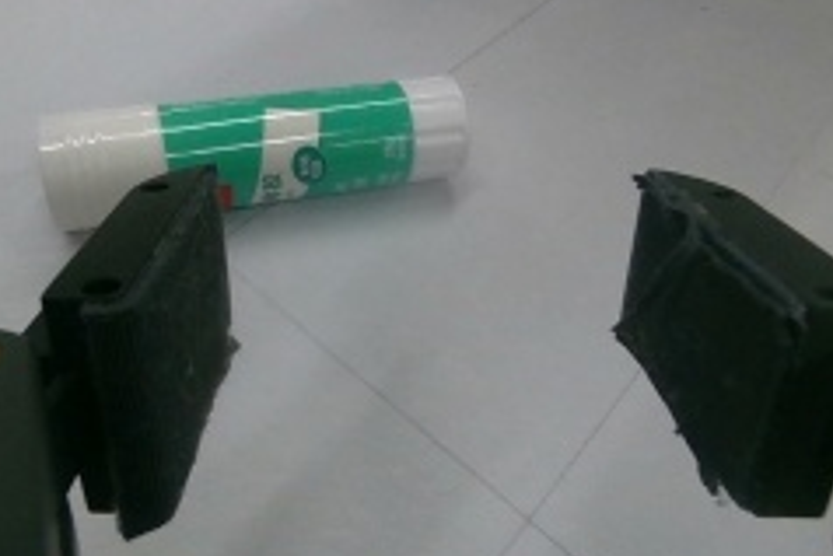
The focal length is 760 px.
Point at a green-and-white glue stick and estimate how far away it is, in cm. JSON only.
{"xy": [302, 145], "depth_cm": 17.0}
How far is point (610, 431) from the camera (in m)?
0.164
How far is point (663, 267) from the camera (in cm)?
9.8
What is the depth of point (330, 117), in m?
0.172
